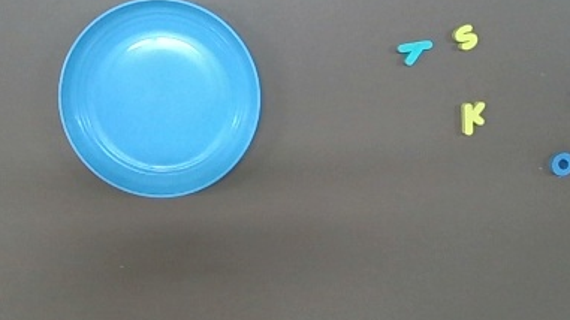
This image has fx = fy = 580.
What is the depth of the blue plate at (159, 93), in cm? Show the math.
Physical size ~ 19.6 cm
Edges: (88, 26), (230, 168)
Apparent size = sqrt((230 - 88)**2 + (168 - 26)**2) = 201 px
Distance from the camera = focal length * physical size / apparent size = 580 * 19.6 / 201 = 56.6 cm
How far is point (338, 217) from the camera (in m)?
0.613
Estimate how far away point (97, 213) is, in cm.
60.8
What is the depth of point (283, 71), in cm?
58.9
